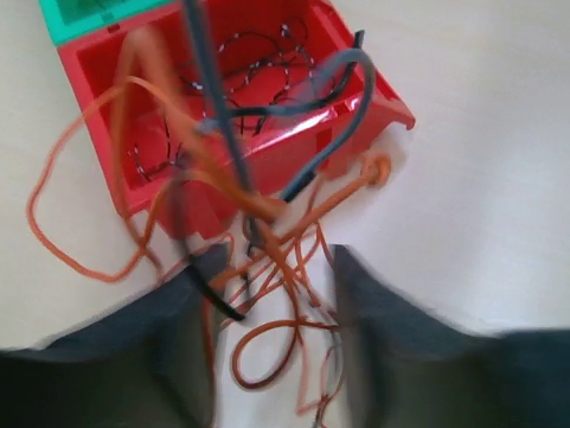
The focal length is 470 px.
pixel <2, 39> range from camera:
0.37 meters.
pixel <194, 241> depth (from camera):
0.30 meters.
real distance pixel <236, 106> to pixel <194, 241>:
0.10 meters.
